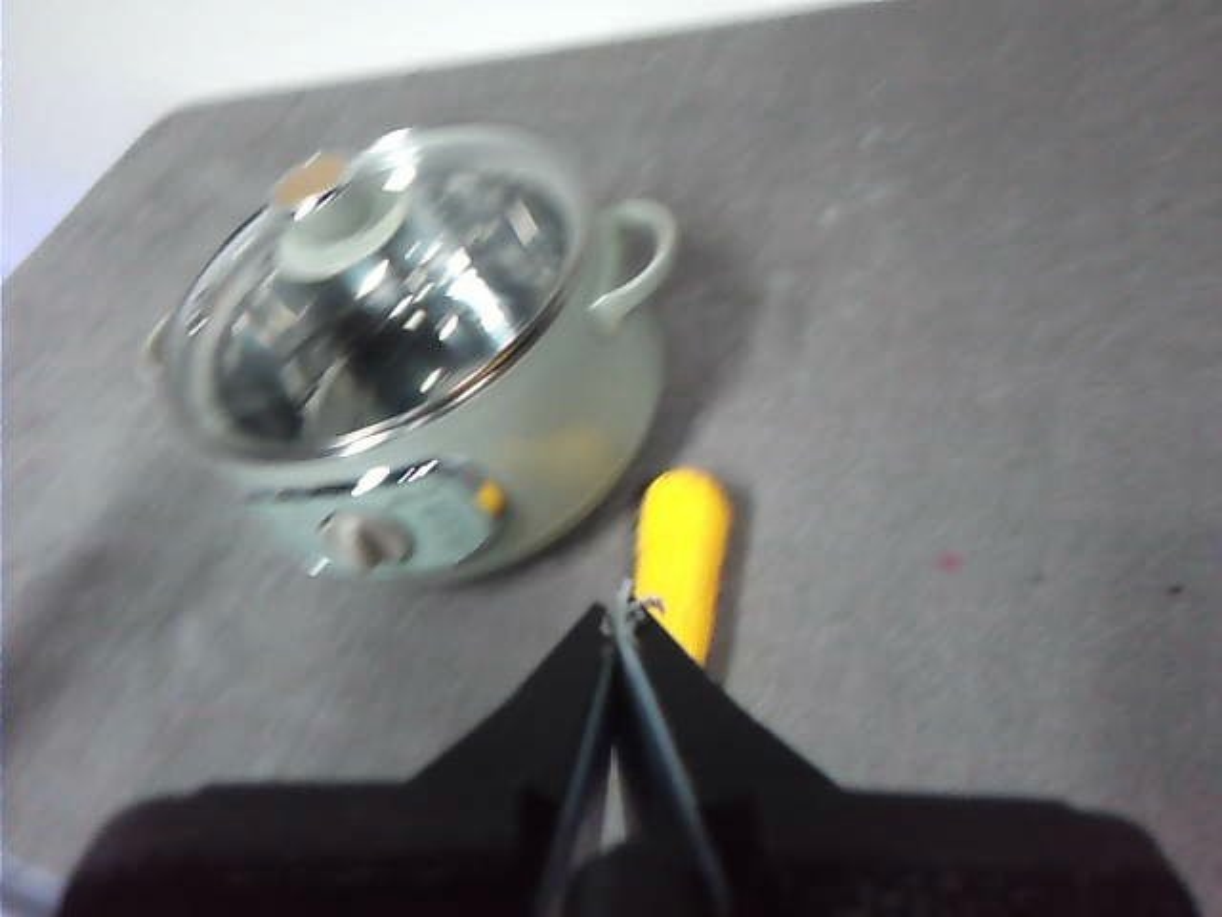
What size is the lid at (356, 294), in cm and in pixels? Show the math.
Real span: about 23.3 cm
Edge pixels: (170, 396), (571, 178)
Span in pixels = sqrt((571 - 170)^2 + (396 - 178)^2) = 456 px
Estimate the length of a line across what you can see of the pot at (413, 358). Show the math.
Real span: about 22.8 cm
Edge pixels: (271, 530), (579, 184)
Span in pixels = sqrt((579 - 271)^2 + (530 - 184)^2) = 463 px
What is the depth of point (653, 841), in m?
0.096
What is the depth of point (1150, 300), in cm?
44.5
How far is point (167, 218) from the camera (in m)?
0.839
